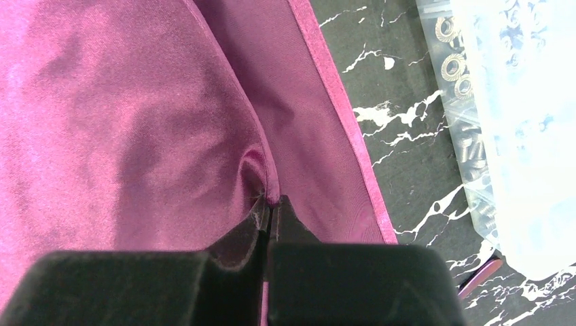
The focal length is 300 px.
Input: Which way is the cloth at pixel <176, 115> from the gripper, left or right?
Output: left
Input: Given the gripper's current pointing direction, how far ahead of the fingertips is the cloth at pixel <176, 115> in meters?
Output: 0.021
